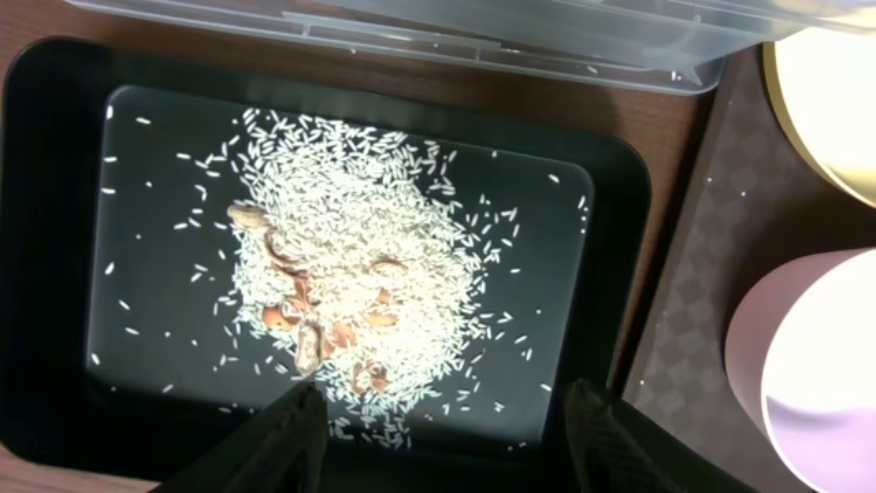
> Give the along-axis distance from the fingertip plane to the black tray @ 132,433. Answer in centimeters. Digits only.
8.8
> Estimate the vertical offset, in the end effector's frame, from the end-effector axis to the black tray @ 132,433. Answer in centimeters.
down 11.1
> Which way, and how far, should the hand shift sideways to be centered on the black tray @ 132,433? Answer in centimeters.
left 15.7
